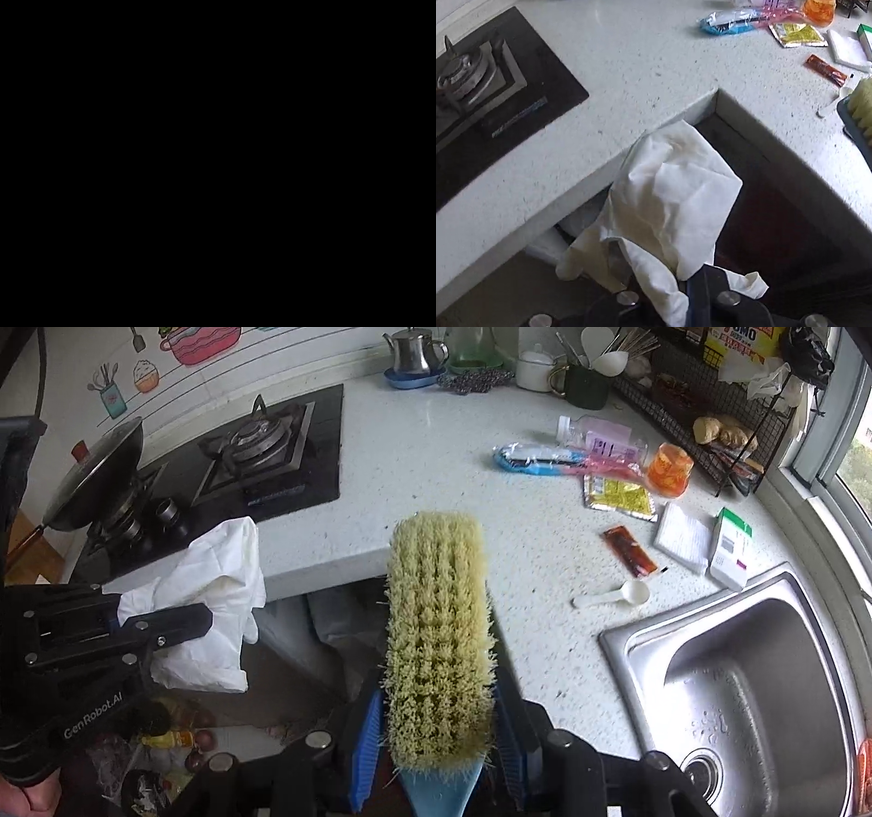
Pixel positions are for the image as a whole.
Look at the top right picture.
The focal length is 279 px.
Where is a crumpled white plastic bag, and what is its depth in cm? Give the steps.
Pixel: (673, 201)
Edge pixels: (609, 193), (714, 249)
Size in the image = √((714 - 609)² + (249 - 193)²) = 119 px
True size ≈ 4.9 cm
Depth = focal length · true size / size in the image = 279 · 4.9 / 119 = 11.5 cm
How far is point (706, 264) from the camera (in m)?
0.102
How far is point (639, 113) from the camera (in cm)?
33.1
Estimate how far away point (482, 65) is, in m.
0.350
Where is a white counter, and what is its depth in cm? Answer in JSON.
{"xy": [627, 59], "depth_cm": 37.8}
